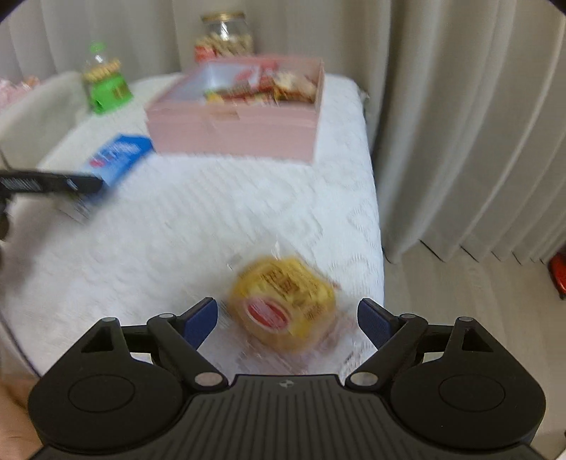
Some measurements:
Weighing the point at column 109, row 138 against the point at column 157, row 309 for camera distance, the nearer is the point at column 157, row 309.
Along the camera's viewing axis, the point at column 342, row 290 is 7.9 inches out.
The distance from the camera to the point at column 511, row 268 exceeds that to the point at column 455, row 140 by 14.3 inches.
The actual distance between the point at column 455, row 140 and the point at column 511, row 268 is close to 30.5 inches.
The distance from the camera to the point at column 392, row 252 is 32.4 inches.
